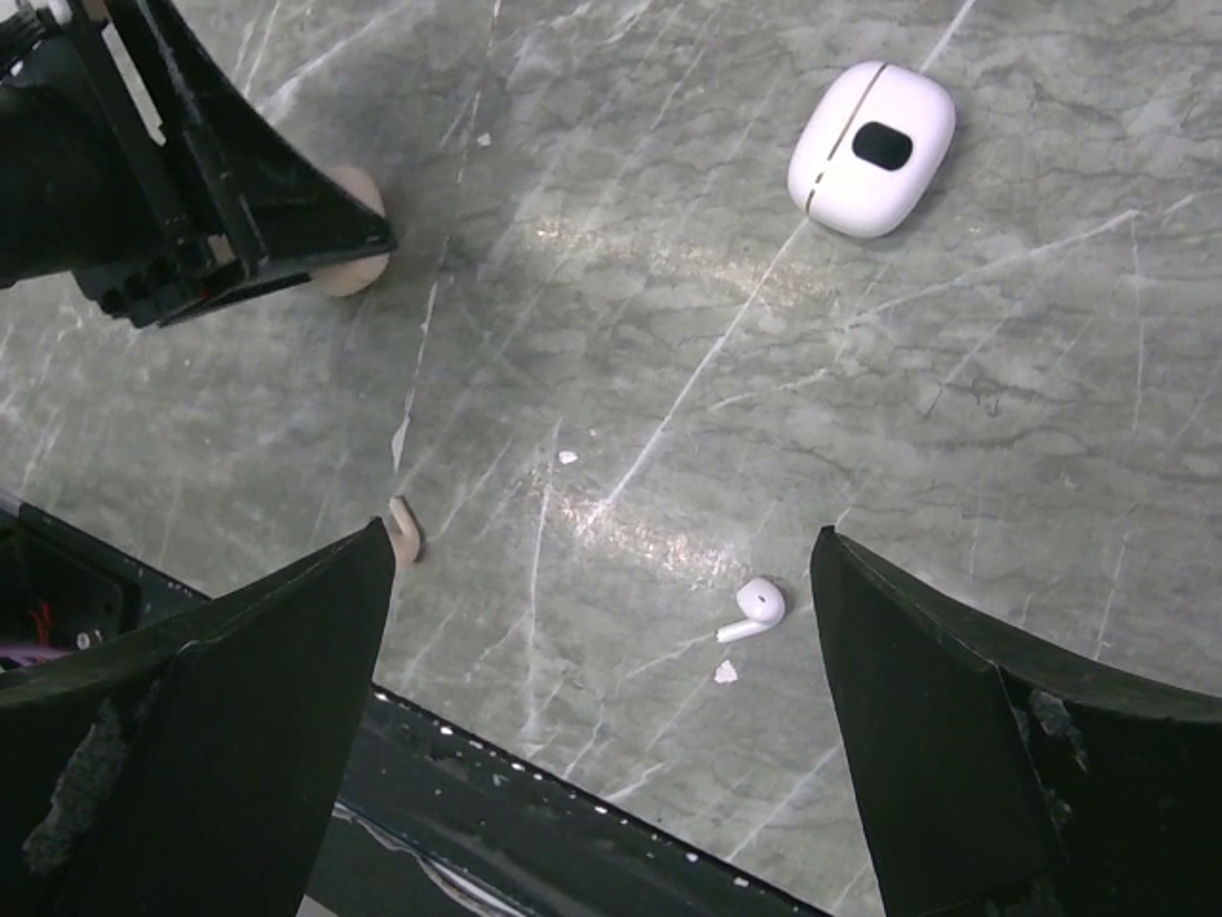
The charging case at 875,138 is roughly 44 millimetres across.
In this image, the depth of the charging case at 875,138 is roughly 240 millimetres.
